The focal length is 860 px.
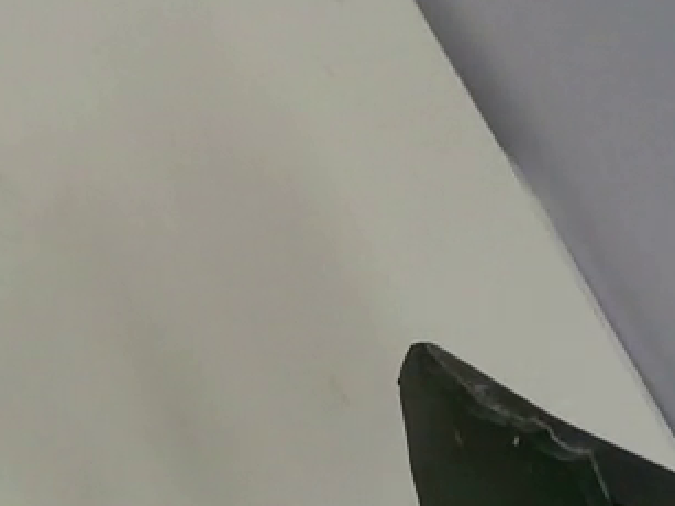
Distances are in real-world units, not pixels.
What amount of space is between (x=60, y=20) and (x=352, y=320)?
0.234 metres

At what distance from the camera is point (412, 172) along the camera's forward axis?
515 mm

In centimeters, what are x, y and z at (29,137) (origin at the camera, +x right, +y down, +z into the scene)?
(-16.3, -6.2, 43.9)

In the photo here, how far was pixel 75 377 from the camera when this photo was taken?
40.2 centimetres

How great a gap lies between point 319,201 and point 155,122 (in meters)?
0.102

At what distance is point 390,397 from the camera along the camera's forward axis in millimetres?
457

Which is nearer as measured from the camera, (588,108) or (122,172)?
(122,172)

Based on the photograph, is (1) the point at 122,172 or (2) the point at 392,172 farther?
(2) the point at 392,172

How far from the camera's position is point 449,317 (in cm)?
48.8

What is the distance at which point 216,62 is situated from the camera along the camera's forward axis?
0.497 metres

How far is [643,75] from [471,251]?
12.6 cm

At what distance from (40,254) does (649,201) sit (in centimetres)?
32.0

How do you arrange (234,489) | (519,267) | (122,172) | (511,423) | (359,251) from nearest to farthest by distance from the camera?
(511,423)
(234,489)
(122,172)
(359,251)
(519,267)

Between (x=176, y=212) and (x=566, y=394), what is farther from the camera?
(x=566, y=394)

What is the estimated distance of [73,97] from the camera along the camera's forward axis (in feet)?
1.499

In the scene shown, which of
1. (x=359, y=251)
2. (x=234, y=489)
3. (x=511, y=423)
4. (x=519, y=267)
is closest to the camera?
(x=511, y=423)

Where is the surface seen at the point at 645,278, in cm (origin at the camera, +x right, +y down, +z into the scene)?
(16.6, 1.4, 50.4)

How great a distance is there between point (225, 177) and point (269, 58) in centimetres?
8.6

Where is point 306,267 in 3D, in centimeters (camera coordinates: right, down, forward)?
(-1.8, 0.8, 46.8)

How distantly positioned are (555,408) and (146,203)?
0.248 meters

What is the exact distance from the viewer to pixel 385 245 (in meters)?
0.491

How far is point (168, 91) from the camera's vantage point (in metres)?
0.479

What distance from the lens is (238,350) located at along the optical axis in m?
0.437
